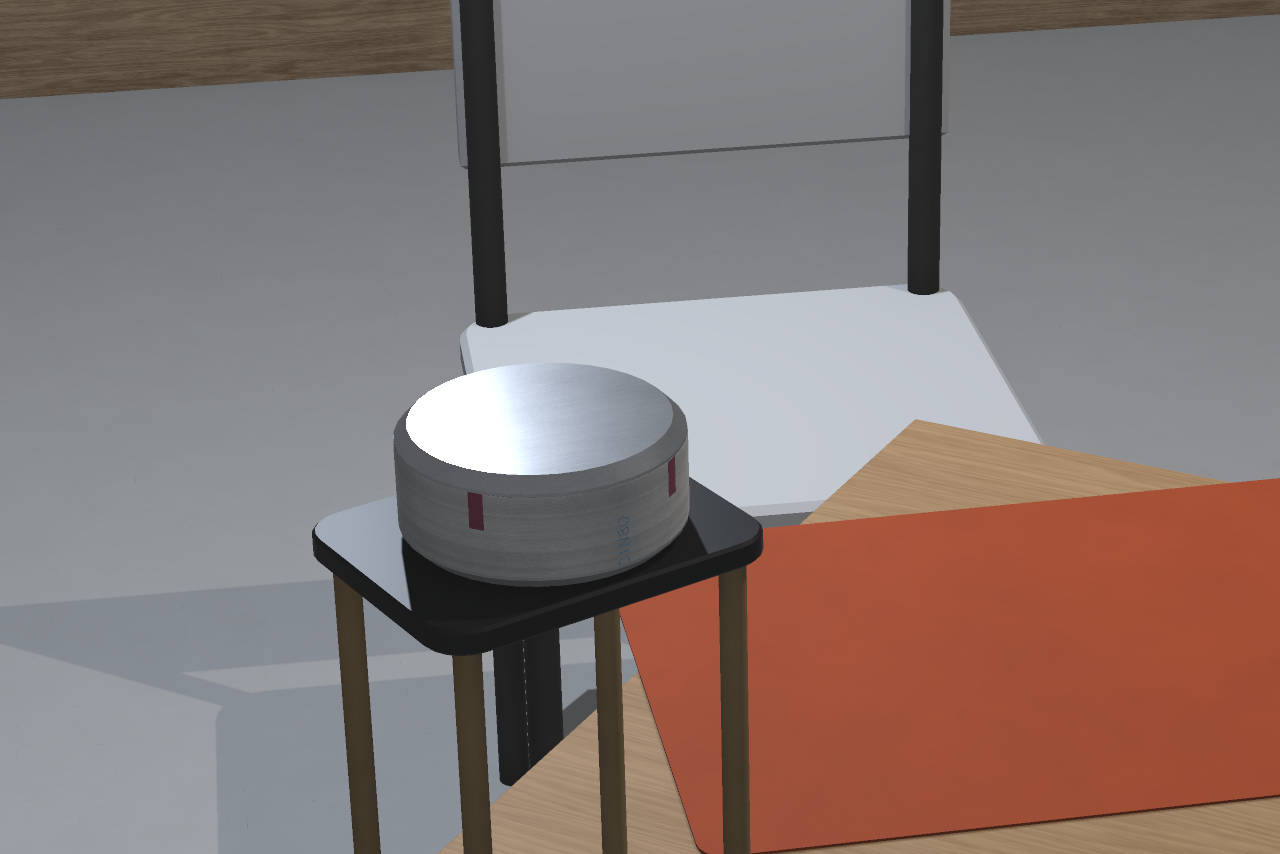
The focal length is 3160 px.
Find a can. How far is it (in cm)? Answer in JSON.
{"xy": [542, 474], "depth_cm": 87.6}
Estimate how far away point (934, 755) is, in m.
1.30
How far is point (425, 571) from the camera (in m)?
0.90
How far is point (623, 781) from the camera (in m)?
1.02
